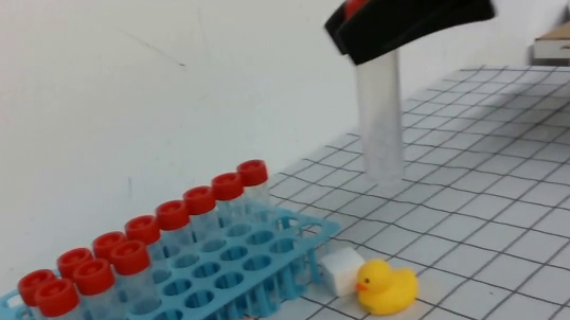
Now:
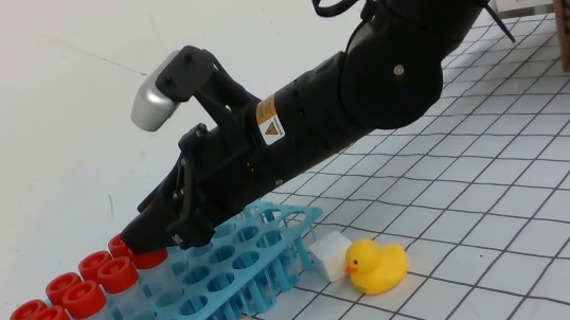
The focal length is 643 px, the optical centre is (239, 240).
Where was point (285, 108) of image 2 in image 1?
moved
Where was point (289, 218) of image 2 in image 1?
[304, 229]
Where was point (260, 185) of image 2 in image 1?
moved
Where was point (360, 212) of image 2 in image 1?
[375, 233]
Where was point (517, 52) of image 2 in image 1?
[550, 100]
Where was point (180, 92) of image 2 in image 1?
moved
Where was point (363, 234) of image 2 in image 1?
[376, 255]
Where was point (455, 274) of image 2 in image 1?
[462, 308]
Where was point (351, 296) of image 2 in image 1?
[356, 313]
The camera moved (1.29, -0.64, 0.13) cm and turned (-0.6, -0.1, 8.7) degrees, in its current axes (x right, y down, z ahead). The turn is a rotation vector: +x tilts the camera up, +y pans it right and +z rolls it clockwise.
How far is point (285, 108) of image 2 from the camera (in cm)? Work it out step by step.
Match in image 1: it moved, so can't triangulate
Depth by eye ≈ 43.4 cm
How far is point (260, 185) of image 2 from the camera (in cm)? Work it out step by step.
Match in image 1: it moved, so can't triangulate
Depth by eye ≈ 46.6 cm
